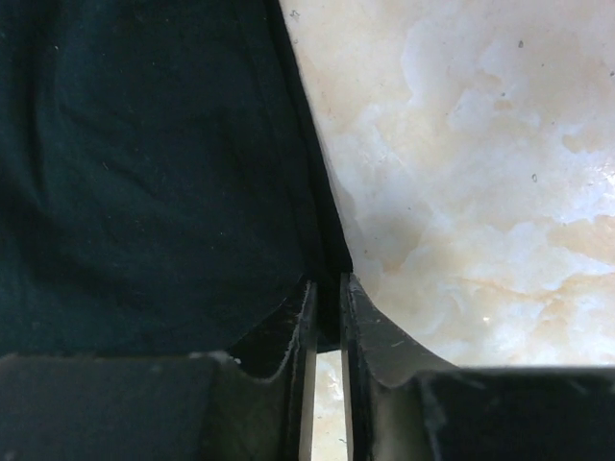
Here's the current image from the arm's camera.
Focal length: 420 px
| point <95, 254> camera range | 18 cm |
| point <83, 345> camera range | 19 cm |
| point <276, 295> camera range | 16 cm |
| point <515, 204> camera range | 13 cm |
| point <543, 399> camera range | 3 cm |
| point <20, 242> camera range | 19 cm |
